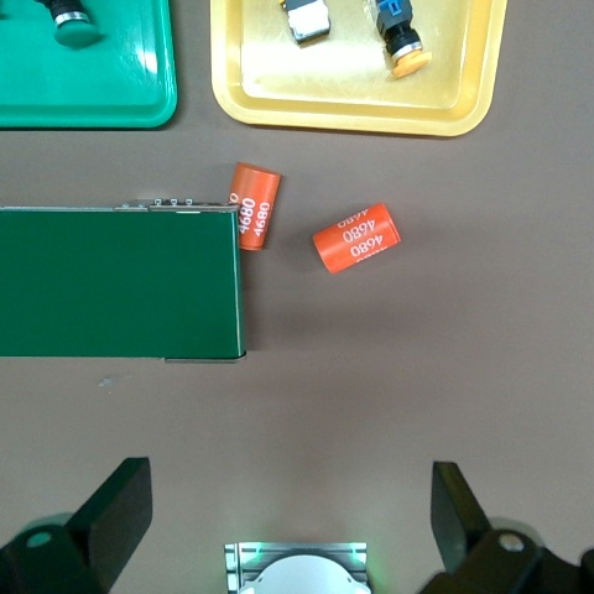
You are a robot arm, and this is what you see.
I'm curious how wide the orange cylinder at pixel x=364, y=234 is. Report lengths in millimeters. It's about 45 millimeters across.
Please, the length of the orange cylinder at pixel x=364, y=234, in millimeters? Roughly 80 millimeters.
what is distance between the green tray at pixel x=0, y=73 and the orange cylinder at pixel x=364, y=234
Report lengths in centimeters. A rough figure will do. Close to 39 centimeters.
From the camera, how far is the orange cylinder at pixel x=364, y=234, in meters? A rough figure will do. Roughly 0.48 meters.
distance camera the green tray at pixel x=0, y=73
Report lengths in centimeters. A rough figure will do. About 47 centimeters from the camera.
